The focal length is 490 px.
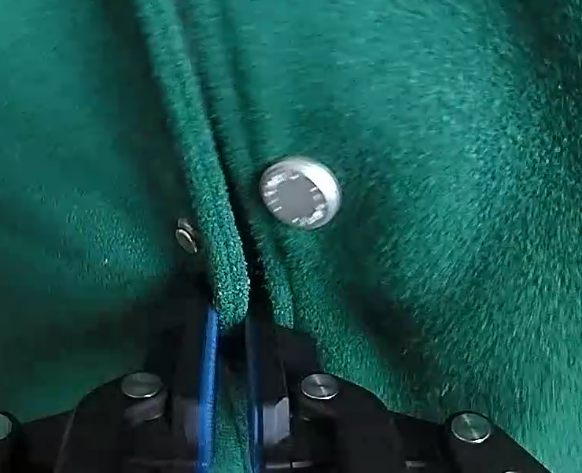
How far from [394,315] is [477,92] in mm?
49

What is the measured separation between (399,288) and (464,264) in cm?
1.4

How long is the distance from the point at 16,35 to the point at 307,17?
0.065 m

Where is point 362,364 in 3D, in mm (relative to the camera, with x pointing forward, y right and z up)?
(112, 17, -31)

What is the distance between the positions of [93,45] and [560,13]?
0.088 meters

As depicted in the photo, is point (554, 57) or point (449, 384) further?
point (449, 384)

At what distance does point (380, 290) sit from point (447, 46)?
0.049 m

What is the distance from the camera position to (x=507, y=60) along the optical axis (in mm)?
74

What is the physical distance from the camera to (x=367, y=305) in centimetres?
10.2

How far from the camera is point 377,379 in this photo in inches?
4.47

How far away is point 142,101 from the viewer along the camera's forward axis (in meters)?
0.090

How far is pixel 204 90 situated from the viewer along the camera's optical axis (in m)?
0.083

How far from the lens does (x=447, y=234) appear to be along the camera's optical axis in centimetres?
9.0

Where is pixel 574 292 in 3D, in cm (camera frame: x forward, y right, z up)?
(9.2, 6.1, -1.4)

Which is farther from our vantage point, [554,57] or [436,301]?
[436,301]

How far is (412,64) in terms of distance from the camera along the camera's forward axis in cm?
7.6

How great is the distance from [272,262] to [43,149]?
0.058 meters

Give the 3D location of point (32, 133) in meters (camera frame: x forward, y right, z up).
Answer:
(0.099, -0.059, 0.022)

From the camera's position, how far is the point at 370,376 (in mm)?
114

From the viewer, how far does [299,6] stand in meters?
0.073
